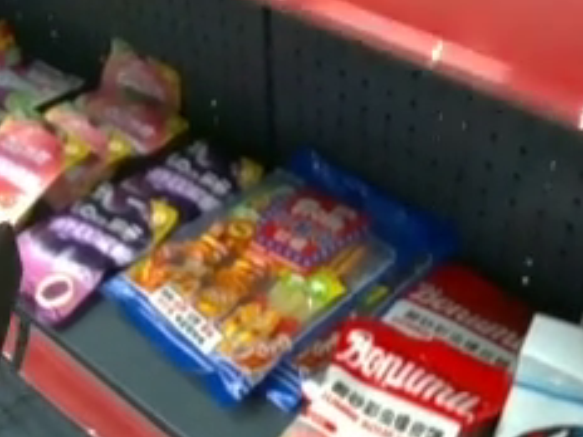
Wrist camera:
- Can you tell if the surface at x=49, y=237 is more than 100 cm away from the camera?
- No.
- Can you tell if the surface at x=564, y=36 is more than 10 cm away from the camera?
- Yes.
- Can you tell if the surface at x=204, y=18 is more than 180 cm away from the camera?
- No.
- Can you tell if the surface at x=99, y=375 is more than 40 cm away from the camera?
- Yes.
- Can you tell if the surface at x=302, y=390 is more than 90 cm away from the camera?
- No.
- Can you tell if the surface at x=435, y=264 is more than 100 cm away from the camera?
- No.
